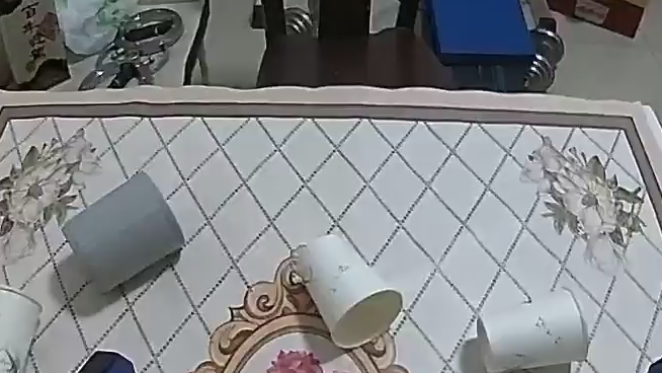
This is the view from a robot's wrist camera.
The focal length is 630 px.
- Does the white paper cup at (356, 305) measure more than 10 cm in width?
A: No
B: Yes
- A
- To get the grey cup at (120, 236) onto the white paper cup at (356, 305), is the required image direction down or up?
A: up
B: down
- B
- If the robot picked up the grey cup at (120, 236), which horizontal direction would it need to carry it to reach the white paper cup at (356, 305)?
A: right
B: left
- A
